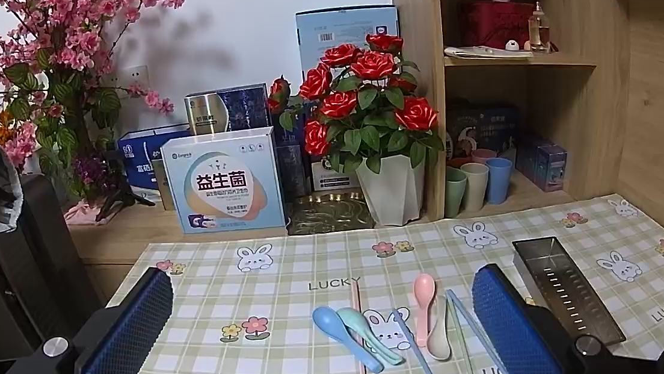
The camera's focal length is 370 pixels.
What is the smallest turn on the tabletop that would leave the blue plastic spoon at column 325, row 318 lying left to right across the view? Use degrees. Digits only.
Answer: 52
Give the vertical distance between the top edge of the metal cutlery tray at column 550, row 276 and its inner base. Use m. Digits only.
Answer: 0.032
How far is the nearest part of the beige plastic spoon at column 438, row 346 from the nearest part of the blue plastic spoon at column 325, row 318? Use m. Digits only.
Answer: 0.072
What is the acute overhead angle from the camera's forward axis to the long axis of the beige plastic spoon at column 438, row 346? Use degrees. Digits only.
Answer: 12
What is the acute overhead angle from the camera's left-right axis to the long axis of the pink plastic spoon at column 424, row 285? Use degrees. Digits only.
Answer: 83
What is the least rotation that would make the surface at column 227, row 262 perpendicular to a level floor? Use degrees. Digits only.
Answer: 90
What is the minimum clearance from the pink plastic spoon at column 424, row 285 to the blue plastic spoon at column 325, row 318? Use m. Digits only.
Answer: 0.062
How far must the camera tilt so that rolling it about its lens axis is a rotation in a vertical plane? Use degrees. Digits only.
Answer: 24
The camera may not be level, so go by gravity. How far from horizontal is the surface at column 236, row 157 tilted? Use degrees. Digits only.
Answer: 87
